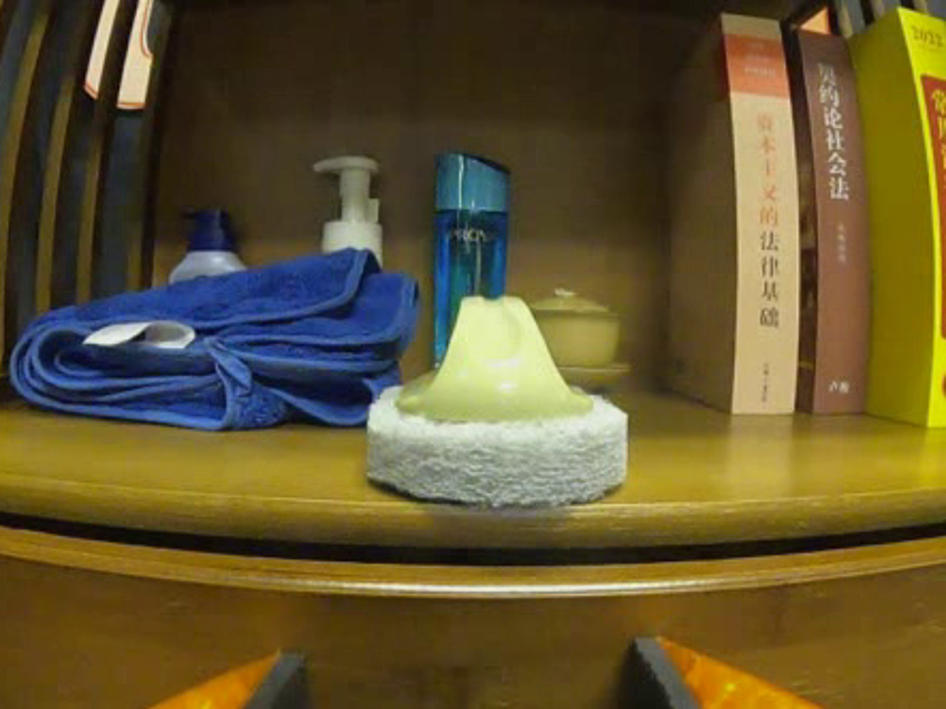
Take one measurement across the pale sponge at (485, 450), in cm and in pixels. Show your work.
Physical span ≈ 7.1 cm
Edge pixels: (367, 445), (625, 456)
Apparent span = √((625 − 367)² + (456 − 445)²) = 258 px
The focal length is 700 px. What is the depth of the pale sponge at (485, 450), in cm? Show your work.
Depth = focal length × physical span / apparent span = 700 × 7.1 / 258 = 19.3 cm
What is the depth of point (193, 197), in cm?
52.3
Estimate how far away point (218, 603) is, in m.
0.151
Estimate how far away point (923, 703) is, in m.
0.154
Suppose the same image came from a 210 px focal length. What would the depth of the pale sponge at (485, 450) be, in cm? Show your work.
Depth = focal length × physical span / apparent span = 210 × 7.1 / 258 = 5.8 cm
